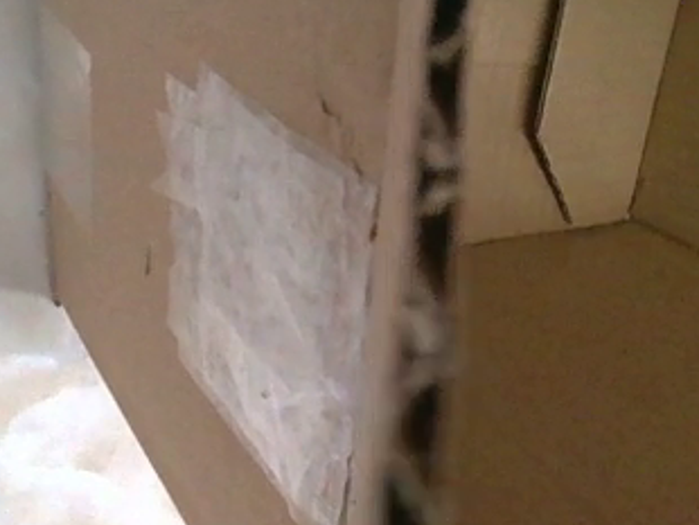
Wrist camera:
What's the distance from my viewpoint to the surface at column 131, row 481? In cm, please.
28.2 centimeters.

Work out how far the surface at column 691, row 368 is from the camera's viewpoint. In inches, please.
10.4 inches.

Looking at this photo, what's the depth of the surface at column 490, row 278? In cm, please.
30.3 centimeters.

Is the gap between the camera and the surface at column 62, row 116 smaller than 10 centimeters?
No.

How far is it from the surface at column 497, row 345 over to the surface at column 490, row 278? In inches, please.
1.8 inches.

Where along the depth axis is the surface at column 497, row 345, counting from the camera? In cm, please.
26.1 centimeters.

